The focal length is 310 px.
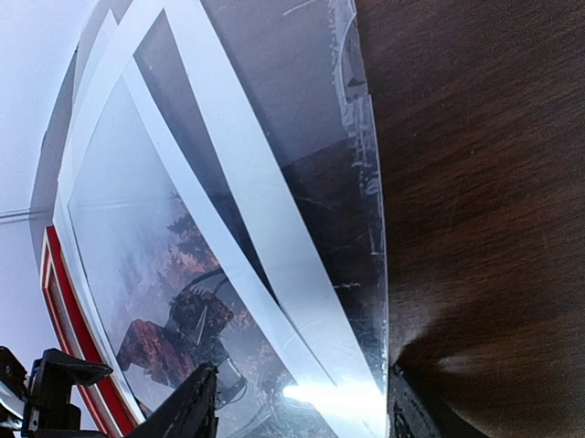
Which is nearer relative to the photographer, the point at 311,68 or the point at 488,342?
the point at 488,342

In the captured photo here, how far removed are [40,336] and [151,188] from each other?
36.07 inches

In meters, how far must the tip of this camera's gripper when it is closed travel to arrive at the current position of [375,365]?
0.03

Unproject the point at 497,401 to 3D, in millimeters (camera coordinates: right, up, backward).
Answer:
(63, -58, -72)

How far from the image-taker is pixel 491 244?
7.2 cm

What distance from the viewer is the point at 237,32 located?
114mm

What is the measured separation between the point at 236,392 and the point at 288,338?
57 mm

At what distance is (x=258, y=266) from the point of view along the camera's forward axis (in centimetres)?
12.0

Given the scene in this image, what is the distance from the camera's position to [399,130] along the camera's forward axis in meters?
0.08

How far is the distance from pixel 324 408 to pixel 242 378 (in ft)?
0.15

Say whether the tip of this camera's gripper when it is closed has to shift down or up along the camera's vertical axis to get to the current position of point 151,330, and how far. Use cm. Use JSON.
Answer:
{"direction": "down", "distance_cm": 2.5}

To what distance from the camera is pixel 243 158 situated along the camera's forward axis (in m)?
0.12

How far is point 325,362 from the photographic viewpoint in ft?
0.35

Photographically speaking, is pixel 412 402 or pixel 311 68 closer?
pixel 412 402

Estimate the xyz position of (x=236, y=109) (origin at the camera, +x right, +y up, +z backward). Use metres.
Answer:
(-0.024, 0.043, -0.118)

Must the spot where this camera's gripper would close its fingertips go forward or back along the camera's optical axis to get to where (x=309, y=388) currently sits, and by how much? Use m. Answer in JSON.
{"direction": "forward", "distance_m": 0.020}

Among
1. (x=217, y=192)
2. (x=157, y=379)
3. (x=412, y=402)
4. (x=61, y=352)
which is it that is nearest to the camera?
(x=412, y=402)

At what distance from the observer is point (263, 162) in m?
0.11

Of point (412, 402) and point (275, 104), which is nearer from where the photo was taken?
point (412, 402)

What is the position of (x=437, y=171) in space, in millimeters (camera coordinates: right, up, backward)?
(38, 13, -79)

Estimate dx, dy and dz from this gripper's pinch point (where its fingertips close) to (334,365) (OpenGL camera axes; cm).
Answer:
(1.2, 0.0, -1.3)

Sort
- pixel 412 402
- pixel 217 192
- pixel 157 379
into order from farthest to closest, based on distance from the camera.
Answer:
pixel 157 379
pixel 217 192
pixel 412 402

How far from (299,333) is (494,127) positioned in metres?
0.10

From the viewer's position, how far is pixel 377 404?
96mm

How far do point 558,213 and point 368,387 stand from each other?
0.273ft

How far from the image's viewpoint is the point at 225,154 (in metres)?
0.12
